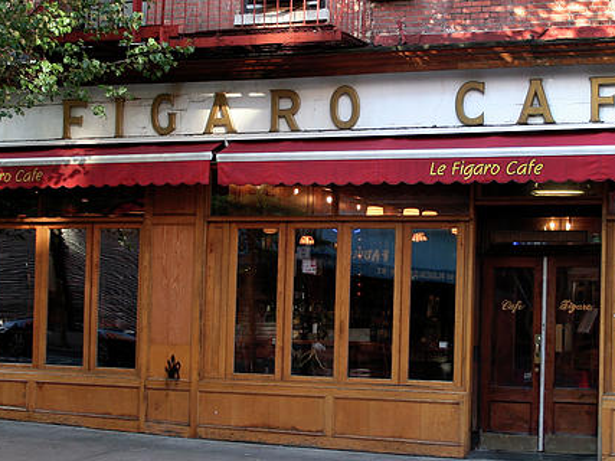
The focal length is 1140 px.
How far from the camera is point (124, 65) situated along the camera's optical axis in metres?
14.5

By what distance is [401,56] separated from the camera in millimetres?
13489

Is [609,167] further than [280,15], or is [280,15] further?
[280,15]

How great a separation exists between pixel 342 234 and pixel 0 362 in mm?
5276

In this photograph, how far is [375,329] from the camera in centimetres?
1383

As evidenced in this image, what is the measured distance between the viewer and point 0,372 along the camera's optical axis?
1573 cm

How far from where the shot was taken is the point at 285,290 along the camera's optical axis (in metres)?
14.3

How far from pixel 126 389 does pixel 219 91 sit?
405 cm

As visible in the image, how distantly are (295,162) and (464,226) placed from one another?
7.00 ft

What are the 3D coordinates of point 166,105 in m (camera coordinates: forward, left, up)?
(14.91, 1.84, 1.63)

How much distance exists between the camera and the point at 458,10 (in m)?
13.5

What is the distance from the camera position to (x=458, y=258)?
13461 millimetres

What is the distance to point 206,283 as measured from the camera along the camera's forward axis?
47.9ft

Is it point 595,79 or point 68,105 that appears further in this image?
point 68,105

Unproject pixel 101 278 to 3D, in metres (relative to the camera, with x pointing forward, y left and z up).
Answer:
(15.30, 2.74, -0.64)

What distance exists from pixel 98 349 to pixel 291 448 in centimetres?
305

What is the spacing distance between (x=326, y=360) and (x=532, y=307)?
260cm

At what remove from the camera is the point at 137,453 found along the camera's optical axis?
13493 millimetres

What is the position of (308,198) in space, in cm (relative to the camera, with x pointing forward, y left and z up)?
(1422, -2, 41)

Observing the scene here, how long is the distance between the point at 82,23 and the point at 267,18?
225 centimetres

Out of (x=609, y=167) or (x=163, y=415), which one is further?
(x=163, y=415)
